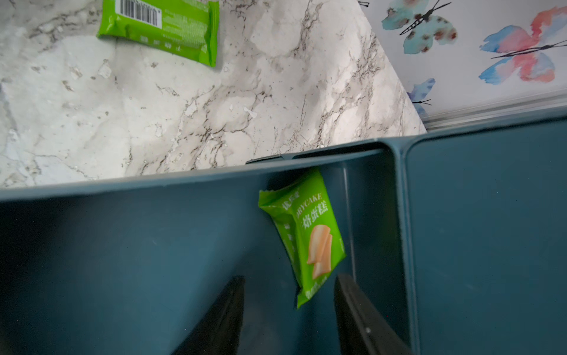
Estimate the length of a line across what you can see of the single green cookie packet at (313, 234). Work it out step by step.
Actual size ≈ 3.8 cm
Endpoints: (284, 246), (337, 226)
Size in the image = √((337 - 284)² + (246 - 226)²) = 57 px
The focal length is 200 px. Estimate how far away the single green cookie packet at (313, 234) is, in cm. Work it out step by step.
Depth = focal length · actual size / size in the image = 200 · 3.8 / 57 = 13.3 cm
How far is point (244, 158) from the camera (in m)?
0.21
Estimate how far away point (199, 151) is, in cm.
18.3
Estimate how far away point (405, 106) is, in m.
0.43
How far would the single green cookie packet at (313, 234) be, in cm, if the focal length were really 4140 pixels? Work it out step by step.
Depth = focal length · actual size / size in the image = 4140 · 3.8 / 57 = 276.0 cm
